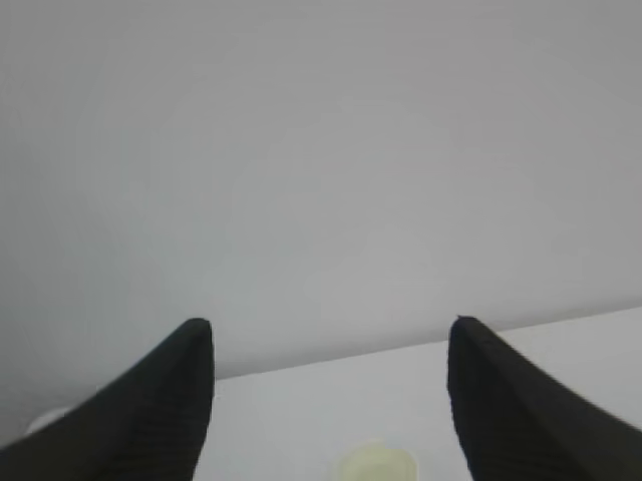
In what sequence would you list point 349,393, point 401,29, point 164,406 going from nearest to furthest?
1. point 164,406
2. point 401,29
3. point 349,393

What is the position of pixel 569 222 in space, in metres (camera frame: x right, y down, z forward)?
(0.306, -0.001, 0.612)

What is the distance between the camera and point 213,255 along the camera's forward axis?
1.905 ft

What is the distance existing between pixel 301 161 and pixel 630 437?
1.556ft

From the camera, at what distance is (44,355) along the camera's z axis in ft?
2.06

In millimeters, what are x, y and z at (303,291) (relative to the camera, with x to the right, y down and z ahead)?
(-22, 85, 621)

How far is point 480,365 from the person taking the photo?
0.10 metres

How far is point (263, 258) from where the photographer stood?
0.59 metres

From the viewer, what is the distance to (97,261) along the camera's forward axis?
568 millimetres

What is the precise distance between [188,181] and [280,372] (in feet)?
0.91

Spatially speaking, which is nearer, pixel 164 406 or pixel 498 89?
pixel 164 406

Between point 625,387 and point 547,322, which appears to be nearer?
point 625,387

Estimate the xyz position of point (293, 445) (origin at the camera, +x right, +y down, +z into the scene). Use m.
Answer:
(-0.029, 0.235, 0.527)

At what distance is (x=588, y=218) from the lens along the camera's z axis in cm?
61.2

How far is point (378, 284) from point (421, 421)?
169mm

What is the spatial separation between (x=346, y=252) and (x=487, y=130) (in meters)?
0.21

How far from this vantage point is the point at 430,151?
0.54 meters

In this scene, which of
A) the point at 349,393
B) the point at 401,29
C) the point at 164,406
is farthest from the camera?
the point at 349,393

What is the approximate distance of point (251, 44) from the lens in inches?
18.13

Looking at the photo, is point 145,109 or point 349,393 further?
point 349,393

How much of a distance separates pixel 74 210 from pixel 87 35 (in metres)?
0.18

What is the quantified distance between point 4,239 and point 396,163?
435 millimetres

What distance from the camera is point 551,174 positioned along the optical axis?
0.57 metres
